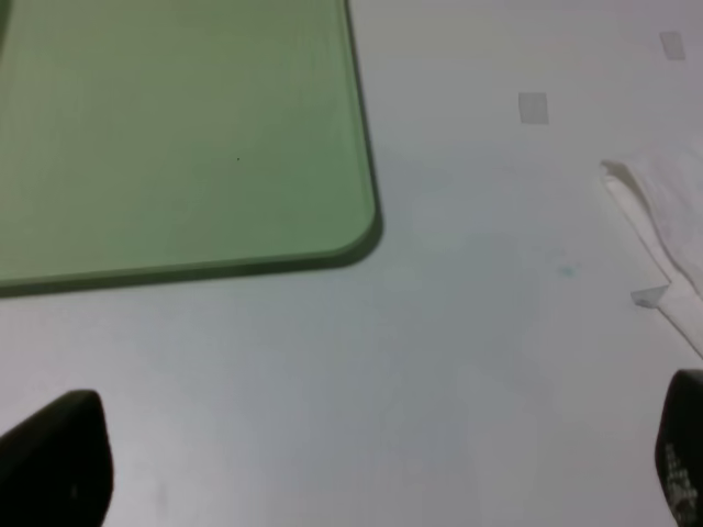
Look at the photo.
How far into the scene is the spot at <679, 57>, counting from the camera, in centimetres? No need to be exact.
48
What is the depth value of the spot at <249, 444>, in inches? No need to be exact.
13
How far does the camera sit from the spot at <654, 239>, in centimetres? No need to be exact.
39
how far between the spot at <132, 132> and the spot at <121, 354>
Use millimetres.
159
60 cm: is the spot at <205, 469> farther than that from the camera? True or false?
false
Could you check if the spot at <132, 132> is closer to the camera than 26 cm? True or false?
false
